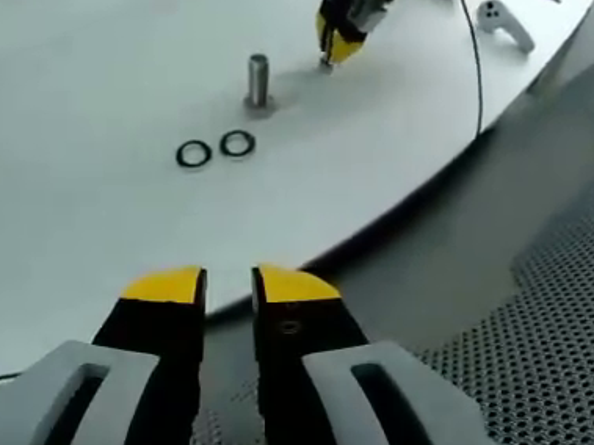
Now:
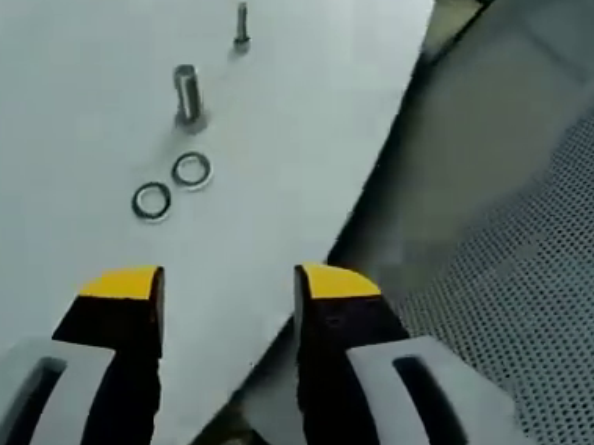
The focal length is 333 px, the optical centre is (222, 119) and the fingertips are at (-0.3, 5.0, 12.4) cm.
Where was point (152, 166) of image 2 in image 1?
[205, 130]
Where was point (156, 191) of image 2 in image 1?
[200, 149]
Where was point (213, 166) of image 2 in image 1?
[259, 148]
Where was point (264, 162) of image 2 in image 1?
[304, 159]
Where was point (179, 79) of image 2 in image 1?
[252, 64]
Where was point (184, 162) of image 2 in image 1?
[234, 136]
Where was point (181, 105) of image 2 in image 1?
[250, 89]
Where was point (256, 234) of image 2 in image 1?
[268, 213]
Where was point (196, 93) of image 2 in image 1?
[266, 82]
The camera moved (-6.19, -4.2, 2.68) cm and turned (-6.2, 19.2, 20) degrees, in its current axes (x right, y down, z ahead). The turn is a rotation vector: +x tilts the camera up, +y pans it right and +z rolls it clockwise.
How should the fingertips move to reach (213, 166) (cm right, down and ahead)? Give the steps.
Same point in image 1: (259, 148)
Lens distortion: small
Corrected for the turn = (259, 148) rotated by (6.2, -19.2, -20) degrees = (150, 118)
Parallax in x = 150 − 213 = -63 px
Pixels from centre = 150 − 222 = -72 px
Depth = (focal length × move right − pixels from centre × move ahead) / parallax = (333 × (-6.19) − (-72) × 2.68) / (-63) = (-2061.27 − (-192.96)) / (-63) = -1868.31 / (-63) = 29.7 cm
Right of the camera = (x − centre x) × depth / focal length = (213 − 222) × 29.7 / 333 = -0.8 cm
Down from the camera = (y − centre y) × depth / focal length = (166 − 119) × 29.7 / 333 = 4.2 cm
From the fingertips = (right, down, depth) − fingertips = (-0.8, 4.2, 29.7) − (-0.3, 5.0, 12.4) = (-0.5, -0.8, 17.3) cm
Is that point where the fingertips would close? no
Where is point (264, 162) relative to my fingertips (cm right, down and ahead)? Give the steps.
Same point in image 1: (304, 159)
Lens distortion: small
Corrected for the turn = (304, 159) rotated by (6.2, -19.2, -20) degrees = (195, 112)
Parallax in x = 195 − 264 = -69 px
Pixels from centre = 195 − 222 = -27 px
Depth = (focal length × move right − pixels from centre × move ahead) / parallax = (333 × (-6.19) − (-27) × 2.68) / (-69) = (-2061.27 − (-72.36)) / (-69) = -1988.91 / (-69) = 28.8 cm
Right of the camera = (x − centre x) × depth / focal length = (264 − 222) × 28.8 / 333 = 3.6 cm
Down from the camera = (y − centre y) × depth / focal length = (162 − 119) × 28.8 / 333 = 3.7 cm
From the fingertips = (right, down, depth) − fingertips = (3.6, 3.7, 28.8) − (-0.3, 5.0, 12.4) = (3.9, -1.3, 16.4) cm
Is that point where the fingertips would close? no
